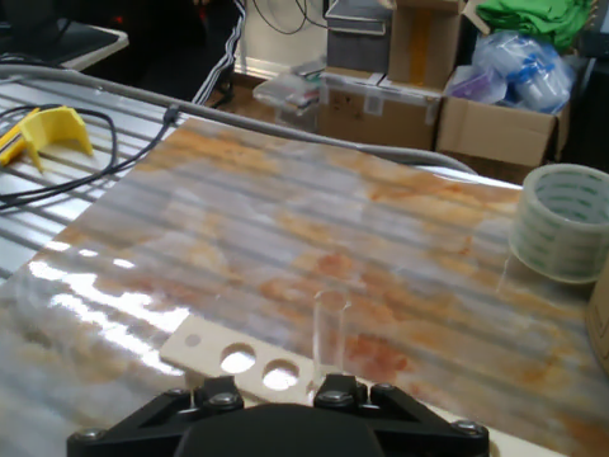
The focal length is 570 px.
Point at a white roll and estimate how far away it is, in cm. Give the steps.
Pixel: (574, 198)
Endpoints: (543, 275), (586, 167)
Size in the image = √((586 − 543)² + (275 − 167)²) = 116 px
Actual size ≈ 10.9 cm
Distance from the camera = focal length × actual size ÷ size in the image = 570 × 10.9 ÷ 116 = 53.6 cm
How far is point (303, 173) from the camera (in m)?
0.633
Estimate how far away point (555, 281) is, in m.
0.504
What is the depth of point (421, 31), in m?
1.622
